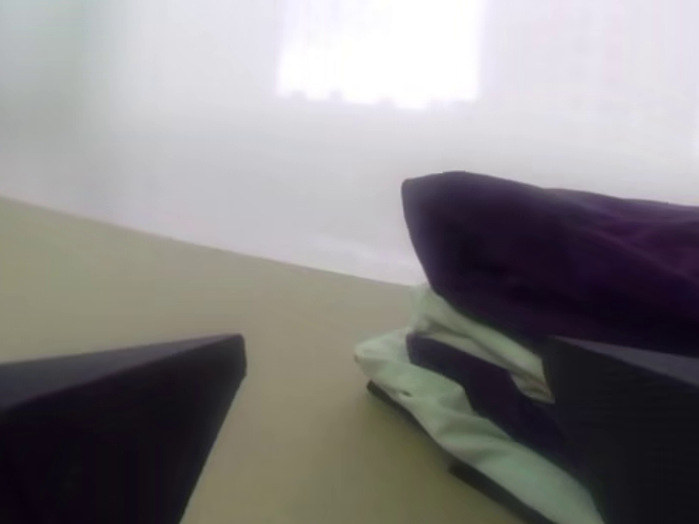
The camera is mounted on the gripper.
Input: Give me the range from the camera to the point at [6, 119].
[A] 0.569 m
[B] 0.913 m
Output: [B] 0.913 m
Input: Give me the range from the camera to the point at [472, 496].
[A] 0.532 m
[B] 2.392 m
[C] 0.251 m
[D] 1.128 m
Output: [C] 0.251 m
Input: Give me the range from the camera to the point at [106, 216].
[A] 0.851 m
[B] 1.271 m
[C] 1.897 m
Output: [A] 0.851 m
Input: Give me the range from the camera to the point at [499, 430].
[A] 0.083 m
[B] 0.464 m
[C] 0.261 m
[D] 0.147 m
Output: [C] 0.261 m
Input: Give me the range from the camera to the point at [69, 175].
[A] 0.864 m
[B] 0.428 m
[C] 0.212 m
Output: [A] 0.864 m
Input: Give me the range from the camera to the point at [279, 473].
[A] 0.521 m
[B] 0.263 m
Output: [B] 0.263 m
